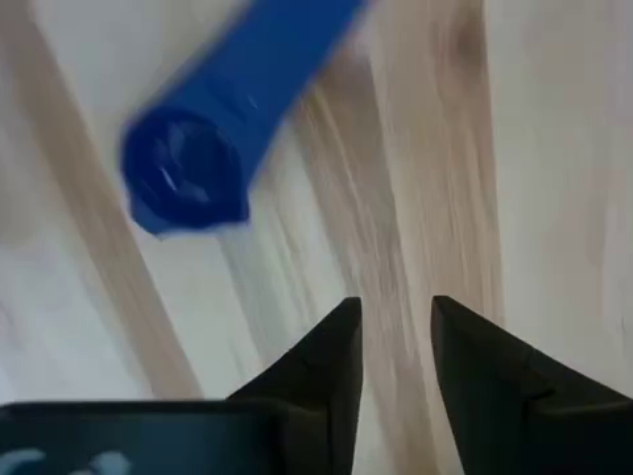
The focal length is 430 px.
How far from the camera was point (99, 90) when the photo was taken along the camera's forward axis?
0.20 metres

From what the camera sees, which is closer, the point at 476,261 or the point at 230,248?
the point at 476,261

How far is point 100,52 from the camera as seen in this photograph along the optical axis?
0.19 metres

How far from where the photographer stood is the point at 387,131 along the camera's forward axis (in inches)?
7.15

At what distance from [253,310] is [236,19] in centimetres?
14.4

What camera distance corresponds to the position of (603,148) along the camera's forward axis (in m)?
0.17

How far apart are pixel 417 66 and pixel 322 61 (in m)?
0.04

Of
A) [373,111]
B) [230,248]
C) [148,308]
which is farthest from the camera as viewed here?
[148,308]

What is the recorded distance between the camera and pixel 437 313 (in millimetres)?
97

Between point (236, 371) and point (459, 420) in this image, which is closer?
point (459, 420)

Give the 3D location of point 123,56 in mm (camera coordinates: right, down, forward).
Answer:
(-81, -76, 188)

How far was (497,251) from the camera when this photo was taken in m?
0.20

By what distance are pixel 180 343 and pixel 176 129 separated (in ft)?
0.45

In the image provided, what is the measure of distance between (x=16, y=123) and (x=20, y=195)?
0.04 meters

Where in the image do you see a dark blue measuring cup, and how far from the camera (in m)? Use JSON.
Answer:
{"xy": [214, 126], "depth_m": 0.168}

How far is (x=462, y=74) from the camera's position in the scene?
0.544ft

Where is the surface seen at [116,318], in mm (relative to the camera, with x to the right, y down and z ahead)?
(-117, 48, 261)

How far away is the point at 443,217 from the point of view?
19.3 cm
